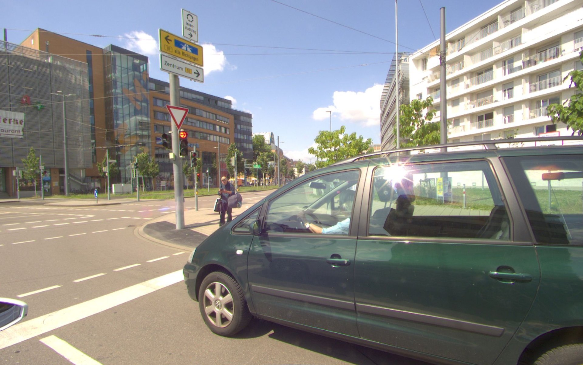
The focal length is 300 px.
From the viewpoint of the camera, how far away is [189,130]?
404 inches

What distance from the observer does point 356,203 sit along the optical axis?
103 inches

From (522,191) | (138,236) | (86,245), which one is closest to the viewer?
(522,191)

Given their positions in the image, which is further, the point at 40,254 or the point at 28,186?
the point at 28,186

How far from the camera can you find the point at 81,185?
2239 inches

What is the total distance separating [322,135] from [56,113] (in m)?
51.5

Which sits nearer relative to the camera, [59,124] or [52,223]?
[52,223]

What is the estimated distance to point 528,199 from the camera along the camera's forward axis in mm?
1801

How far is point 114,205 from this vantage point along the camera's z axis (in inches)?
821

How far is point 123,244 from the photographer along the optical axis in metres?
7.91

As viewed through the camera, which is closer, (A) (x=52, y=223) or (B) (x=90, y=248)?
(B) (x=90, y=248)

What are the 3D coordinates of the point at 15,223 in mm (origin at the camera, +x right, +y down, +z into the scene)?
(-10854, 1344, 11697)

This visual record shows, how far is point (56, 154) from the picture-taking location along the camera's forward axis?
171 feet

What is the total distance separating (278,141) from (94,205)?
4027 centimetres

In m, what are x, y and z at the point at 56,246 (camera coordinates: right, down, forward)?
(-6.01, 1.43, 7.60)

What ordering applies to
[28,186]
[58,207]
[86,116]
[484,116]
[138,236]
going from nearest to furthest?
[138,236] → [58,207] → [484,116] → [28,186] → [86,116]

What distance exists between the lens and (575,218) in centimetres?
284

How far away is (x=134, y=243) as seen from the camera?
8033mm

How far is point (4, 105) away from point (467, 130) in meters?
69.2

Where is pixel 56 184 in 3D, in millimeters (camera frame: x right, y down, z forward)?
(-41424, -623, 52346)

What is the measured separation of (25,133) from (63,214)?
4733 cm

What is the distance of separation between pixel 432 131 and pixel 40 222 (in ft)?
63.0

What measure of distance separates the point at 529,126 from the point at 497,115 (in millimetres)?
4035
